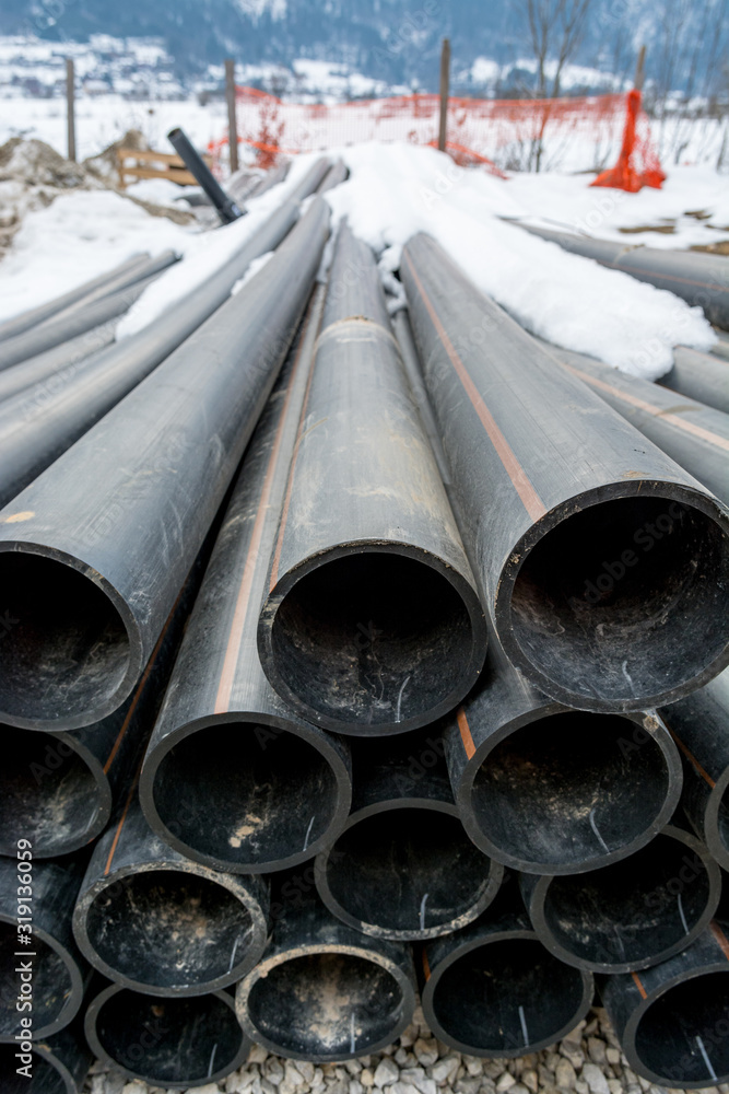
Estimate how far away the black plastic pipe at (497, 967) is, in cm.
98.5
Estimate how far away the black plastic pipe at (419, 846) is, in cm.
93.1
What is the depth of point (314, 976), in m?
0.968
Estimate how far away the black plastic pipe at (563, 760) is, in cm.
85.7
